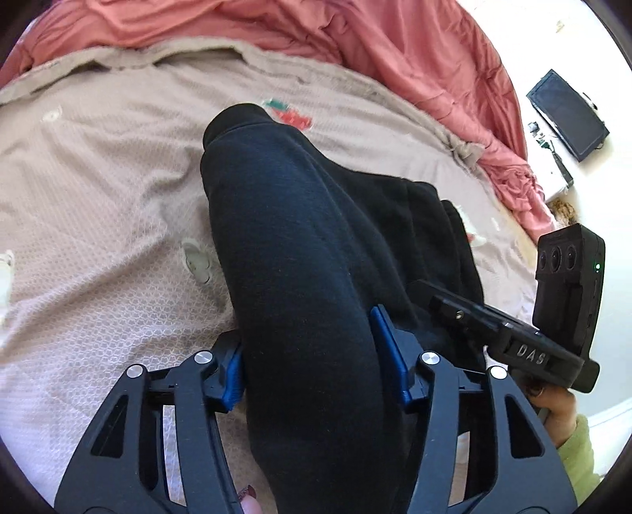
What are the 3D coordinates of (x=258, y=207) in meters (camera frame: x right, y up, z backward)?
(-0.024, 0.018, -0.097)

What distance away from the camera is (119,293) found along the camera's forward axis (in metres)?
0.110

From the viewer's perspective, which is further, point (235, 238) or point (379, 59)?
point (379, 59)

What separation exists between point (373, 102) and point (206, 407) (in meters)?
0.480

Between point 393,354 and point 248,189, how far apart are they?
90 mm

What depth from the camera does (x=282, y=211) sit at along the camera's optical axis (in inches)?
3.83

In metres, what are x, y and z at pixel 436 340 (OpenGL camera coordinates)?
(0.077, -0.056, -0.134)

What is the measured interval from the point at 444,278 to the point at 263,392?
0.147m

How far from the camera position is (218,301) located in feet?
0.461

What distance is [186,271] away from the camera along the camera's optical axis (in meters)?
0.138

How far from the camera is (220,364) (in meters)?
0.076

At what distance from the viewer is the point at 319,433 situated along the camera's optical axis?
0.070 meters

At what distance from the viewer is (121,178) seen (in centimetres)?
14.2

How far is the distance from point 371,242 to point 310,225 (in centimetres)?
4.4

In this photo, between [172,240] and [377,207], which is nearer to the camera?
[172,240]

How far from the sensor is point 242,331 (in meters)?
0.087

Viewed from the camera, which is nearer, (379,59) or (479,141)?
(379,59)

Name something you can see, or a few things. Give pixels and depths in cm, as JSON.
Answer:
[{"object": "black garment", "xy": [300, 222], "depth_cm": 9.8}]
